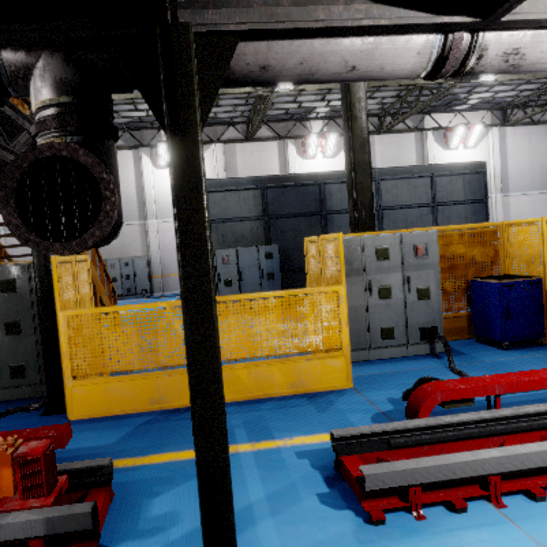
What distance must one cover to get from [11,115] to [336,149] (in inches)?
853

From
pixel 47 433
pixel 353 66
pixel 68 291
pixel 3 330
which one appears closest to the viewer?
pixel 353 66

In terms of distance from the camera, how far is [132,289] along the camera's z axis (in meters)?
22.7

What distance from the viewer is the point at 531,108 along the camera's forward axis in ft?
89.4

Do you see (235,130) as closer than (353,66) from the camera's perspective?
No

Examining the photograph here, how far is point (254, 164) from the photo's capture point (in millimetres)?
24263

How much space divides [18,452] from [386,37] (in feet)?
12.7

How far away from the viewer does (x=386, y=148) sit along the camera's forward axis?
84.1 feet

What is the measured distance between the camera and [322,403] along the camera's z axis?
19.4ft

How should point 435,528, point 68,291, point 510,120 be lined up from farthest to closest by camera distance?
1. point 510,120
2. point 68,291
3. point 435,528

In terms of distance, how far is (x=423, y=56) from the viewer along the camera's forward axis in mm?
2954

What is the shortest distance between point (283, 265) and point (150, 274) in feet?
35.7

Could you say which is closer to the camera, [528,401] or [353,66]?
[353,66]

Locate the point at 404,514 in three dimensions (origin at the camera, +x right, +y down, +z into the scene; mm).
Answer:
(989, 1853, 3469)

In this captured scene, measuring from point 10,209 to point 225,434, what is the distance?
1691 millimetres

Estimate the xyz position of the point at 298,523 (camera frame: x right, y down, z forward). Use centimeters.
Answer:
(18, 192, 340)

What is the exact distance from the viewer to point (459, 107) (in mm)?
25932

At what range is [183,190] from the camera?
2.38 meters

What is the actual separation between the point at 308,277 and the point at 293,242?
687 centimetres

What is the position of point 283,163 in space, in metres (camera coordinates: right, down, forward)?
(0.44, -6.20, 24.55)

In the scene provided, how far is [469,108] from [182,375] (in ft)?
85.7

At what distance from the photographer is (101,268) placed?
1083 cm

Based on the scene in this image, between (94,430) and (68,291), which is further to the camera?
(68,291)
